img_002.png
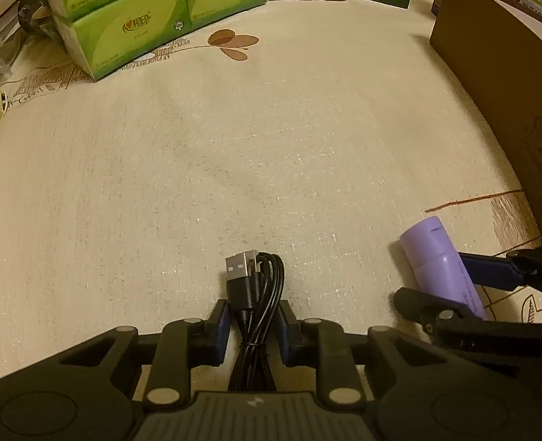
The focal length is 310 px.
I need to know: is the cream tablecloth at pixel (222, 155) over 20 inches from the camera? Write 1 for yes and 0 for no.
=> 0
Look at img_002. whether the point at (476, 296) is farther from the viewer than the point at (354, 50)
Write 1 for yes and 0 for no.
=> 0
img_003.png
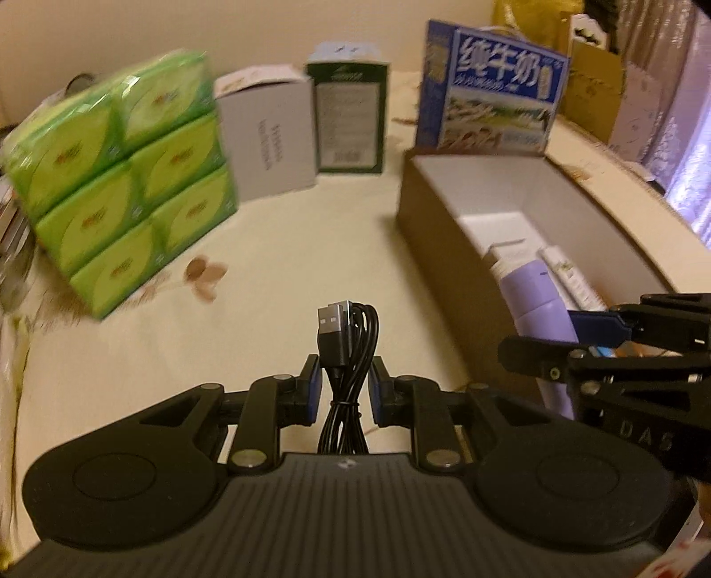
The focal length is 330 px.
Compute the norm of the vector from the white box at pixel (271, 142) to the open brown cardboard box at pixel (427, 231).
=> 10.3 inches
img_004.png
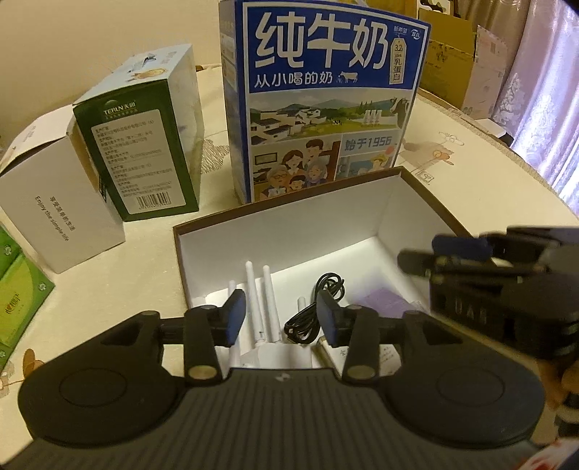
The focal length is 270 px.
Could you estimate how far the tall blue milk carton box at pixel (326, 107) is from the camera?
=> 10.3 inches
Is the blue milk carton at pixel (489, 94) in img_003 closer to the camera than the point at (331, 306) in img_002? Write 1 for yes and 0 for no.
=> 0
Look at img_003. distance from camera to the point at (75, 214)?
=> 10.2 inches
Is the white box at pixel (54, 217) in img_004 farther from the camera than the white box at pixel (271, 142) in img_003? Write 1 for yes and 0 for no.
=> 0
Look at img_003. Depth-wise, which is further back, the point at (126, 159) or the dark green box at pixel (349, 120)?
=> the dark green box at pixel (349, 120)
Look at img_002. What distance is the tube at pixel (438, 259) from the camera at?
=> 5.9 inches
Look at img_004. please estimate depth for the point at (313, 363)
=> 8.7 inches
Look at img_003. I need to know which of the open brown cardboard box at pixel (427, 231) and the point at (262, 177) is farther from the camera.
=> the point at (262, 177)
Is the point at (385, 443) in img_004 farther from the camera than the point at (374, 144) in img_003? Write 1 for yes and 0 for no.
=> 0
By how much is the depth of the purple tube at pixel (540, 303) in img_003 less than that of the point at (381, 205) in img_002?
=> 2.2 inches
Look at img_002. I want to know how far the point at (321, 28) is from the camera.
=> 13.0 inches
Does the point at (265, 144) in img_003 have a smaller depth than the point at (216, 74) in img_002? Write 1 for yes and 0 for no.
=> 0
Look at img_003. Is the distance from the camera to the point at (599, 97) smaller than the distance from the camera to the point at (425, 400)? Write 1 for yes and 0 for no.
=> 0
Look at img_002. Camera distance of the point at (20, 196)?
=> 7.9 inches
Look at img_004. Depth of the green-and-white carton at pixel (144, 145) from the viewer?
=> 11.2 inches
